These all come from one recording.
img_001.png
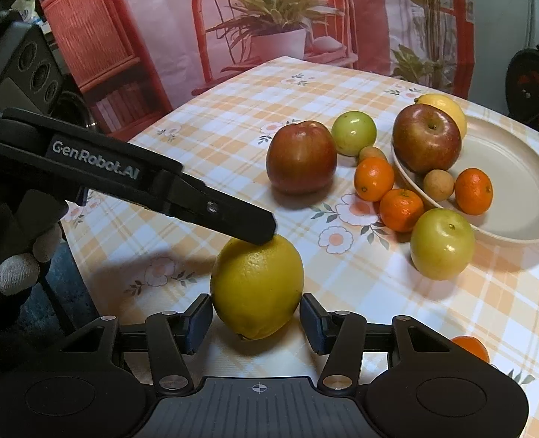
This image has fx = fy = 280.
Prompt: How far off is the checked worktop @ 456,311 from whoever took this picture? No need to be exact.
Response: Around 15 centimeters

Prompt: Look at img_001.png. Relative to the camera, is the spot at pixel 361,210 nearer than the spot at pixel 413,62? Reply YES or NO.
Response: YES

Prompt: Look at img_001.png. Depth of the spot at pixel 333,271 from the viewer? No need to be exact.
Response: Around 19 centimeters

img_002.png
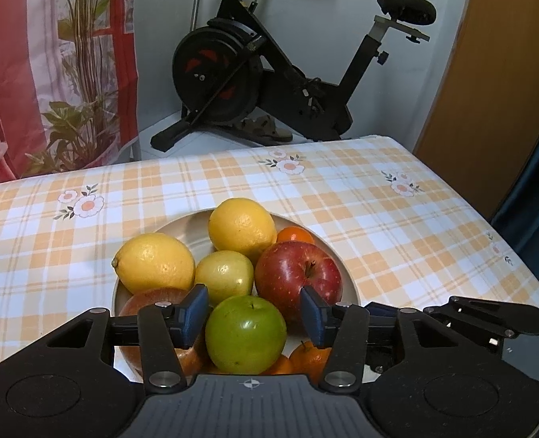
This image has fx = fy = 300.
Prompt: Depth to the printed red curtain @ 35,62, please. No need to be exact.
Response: Around 43 centimeters

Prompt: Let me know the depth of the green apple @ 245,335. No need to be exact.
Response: Around 14 centimeters

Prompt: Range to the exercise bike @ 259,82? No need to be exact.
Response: Around 113 centimeters

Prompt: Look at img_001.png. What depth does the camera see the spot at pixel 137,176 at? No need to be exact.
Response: Around 9 centimeters

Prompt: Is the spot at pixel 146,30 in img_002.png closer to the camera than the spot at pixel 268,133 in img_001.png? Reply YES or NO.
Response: NO

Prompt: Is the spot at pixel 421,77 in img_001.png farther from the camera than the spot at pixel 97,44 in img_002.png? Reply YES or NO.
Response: YES

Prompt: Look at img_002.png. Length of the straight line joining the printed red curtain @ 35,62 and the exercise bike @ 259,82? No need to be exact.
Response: Around 86 centimeters

